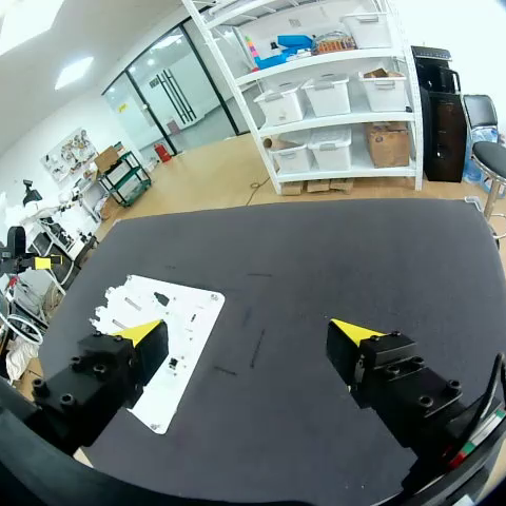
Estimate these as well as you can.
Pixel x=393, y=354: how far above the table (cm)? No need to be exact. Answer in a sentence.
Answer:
Measured up from the table, pixel x=393, y=354 is at 19 centimeters.
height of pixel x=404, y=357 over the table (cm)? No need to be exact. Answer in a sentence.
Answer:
Relative to the table, the height of pixel x=404, y=357 is 19 centimeters.
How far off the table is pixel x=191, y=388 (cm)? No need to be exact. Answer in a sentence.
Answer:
Measured up from the table, pixel x=191, y=388 is at 0 centimeters.
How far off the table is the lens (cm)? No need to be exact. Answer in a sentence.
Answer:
The camera is 28 centimeters above the table.
